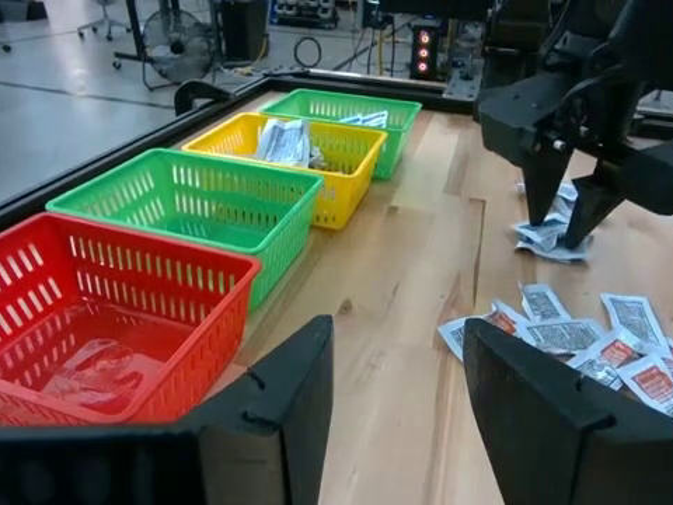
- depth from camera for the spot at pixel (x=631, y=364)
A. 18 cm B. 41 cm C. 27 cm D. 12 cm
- C. 27 cm
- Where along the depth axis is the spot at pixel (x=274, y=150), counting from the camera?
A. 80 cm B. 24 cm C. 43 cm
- C. 43 cm
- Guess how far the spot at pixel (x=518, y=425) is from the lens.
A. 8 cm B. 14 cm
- A. 8 cm
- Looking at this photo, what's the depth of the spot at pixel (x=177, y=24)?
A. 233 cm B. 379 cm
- B. 379 cm
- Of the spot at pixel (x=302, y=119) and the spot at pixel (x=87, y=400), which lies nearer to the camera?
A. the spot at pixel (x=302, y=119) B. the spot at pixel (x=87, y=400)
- B. the spot at pixel (x=87, y=400)
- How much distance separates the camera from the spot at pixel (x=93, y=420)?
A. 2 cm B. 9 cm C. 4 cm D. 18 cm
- D. 18 cm
